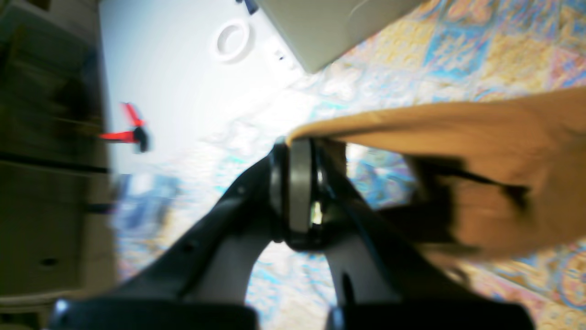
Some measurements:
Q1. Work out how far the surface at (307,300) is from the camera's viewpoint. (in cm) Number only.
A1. 44.5

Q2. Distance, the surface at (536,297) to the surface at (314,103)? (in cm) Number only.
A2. 44.9

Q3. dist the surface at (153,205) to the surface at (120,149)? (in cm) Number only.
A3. 26.4

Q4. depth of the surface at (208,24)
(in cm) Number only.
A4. 66.9

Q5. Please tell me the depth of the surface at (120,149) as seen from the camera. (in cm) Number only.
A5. 75.3

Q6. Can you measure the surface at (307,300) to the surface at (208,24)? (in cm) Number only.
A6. 71.2

